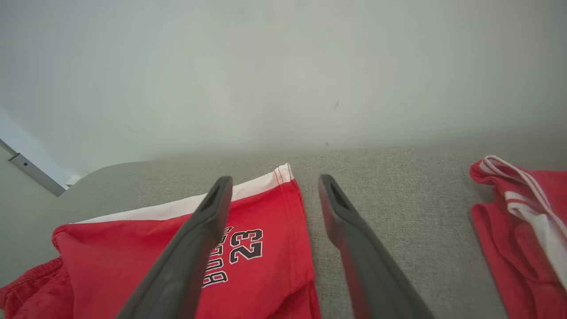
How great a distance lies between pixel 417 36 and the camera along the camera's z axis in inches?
11.01

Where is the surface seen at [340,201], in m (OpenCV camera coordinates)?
(0.023, 0.017, 0.088)

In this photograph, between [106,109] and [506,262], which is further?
[106,109]

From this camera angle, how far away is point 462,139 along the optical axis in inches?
14.07

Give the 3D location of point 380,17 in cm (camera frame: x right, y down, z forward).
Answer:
(12.6, -18.2, 27.6)

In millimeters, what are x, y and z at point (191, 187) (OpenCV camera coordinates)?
(-116, 37, 277)

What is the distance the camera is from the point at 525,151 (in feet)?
0.706

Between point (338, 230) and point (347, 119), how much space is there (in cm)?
33.4

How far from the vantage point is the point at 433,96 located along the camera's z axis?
325 mm

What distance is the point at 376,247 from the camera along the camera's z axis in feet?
0.219

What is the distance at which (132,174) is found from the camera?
33.7cm

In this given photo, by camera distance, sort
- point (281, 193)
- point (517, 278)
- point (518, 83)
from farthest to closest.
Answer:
point (518, 83)
point (281, 193)
point (517, 278)

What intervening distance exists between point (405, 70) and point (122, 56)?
49.8 centimetres

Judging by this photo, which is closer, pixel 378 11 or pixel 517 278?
pixel 517 278

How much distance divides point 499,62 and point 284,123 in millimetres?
323

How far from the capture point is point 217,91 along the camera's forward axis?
40.8 centimetres

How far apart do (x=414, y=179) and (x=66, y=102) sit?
77.4 centimetres

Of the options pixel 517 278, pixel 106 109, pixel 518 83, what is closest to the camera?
pixel 517 278

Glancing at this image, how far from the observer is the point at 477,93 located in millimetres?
305

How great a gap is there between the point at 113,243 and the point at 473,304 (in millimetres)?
314

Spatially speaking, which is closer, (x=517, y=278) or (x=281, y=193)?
(x=517, y=278)

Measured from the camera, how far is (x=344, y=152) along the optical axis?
0.272 metres

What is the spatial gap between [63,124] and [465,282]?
904 millimetres
